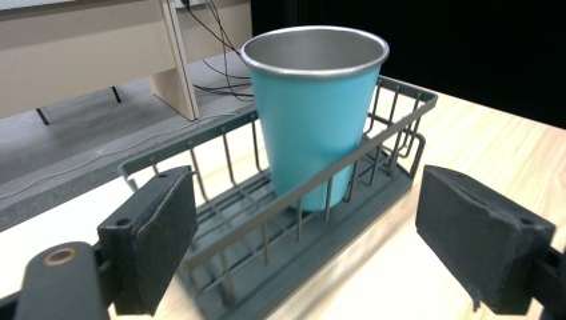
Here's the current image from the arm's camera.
Locate the cup and estimate the distance from the camera (cm). x=310, y=112, 15.9 centimeters
